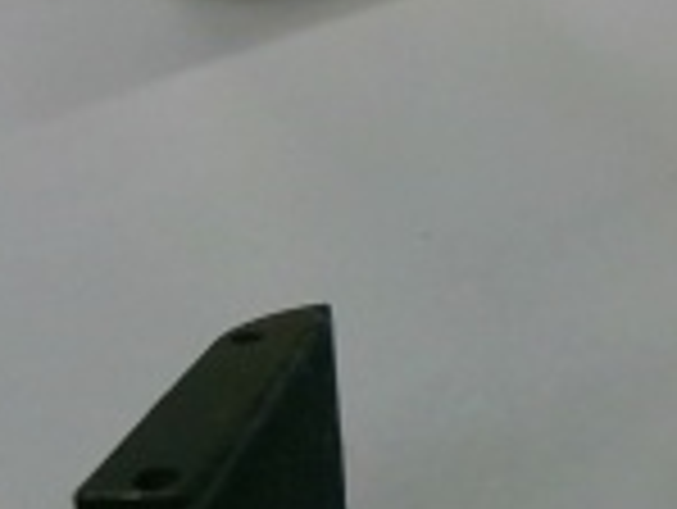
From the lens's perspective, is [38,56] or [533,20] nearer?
[533,20]

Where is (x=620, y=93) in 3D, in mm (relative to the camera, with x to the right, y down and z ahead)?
(71, -41, 245)

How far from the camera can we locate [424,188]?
23.1 cm

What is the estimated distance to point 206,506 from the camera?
0.07m

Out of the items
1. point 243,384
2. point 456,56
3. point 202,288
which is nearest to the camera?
point 243,384

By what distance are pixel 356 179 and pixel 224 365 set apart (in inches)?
5.93

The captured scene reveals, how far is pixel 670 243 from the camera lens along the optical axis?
0.668 ft

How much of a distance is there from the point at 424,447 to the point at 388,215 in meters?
0.06

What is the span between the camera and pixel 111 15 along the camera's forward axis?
30.9 centimetres

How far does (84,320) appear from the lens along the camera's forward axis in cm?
22.0

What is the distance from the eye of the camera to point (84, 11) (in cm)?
31.4

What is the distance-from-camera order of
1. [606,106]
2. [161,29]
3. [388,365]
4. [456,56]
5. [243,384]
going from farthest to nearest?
[161,29] → [456,56] → [606,106] → [388,365] → [243,384]

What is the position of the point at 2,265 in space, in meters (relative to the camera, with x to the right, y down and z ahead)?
(-0.071, 0.003, 0.237)

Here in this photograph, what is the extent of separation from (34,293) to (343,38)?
108 millimetres

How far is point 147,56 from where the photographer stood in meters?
0.29

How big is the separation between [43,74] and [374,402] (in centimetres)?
15.2

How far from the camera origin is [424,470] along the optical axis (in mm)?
176

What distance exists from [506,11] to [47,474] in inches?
6.72

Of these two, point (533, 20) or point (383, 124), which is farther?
point (533, 20)

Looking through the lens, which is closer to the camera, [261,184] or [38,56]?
[261,184]

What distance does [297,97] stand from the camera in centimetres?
26.5

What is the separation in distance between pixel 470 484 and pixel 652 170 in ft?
0.30

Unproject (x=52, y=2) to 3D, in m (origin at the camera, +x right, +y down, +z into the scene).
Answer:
(-0.081, -0.074, 0.321)
